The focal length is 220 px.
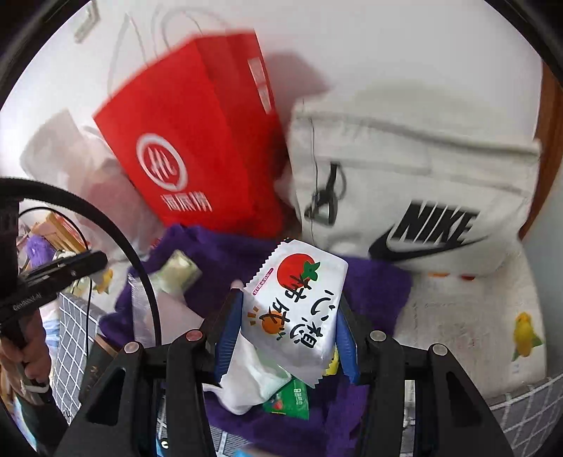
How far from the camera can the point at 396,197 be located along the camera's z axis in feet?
0.584

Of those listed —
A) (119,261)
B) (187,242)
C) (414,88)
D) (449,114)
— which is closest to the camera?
(449,114)

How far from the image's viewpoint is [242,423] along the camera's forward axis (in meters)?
0.140

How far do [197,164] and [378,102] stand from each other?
198 millimetres

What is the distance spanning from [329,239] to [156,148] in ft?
0.744

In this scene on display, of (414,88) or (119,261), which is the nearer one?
(414,88)

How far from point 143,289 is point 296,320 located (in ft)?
0.813

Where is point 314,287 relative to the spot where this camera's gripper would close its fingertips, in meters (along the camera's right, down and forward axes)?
(0.013, -0.012, -0.020)

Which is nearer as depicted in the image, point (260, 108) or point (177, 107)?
point (177, 107)

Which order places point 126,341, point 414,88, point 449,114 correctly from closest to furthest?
point 449,114, point 414,88, point 126,341

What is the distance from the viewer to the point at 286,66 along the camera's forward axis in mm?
221

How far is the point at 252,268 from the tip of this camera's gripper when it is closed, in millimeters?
156

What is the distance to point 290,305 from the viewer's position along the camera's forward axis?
0.107 metres

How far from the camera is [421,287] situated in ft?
0.713

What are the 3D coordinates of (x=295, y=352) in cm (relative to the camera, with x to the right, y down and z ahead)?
(0.5, 5.5, 9.5)

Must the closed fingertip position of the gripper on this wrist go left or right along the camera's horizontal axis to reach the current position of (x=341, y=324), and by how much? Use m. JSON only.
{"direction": "right", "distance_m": 0.025}

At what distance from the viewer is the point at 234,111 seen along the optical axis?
0.175 meters

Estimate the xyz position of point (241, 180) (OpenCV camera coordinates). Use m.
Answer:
(-0.047, -0.062, 0.219)

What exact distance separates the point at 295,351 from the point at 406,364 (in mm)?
53

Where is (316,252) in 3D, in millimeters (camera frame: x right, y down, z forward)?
(17, 7, 123)

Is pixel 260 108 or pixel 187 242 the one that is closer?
pixel 260 108

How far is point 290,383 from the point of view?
15.3cm

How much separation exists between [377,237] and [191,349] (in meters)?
0.188

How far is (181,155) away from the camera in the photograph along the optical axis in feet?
0.678

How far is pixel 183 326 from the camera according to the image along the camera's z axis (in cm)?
18.1

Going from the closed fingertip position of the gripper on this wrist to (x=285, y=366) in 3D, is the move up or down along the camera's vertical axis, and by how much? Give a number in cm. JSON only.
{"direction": "down", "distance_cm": 2.7}

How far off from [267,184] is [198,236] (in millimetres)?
137
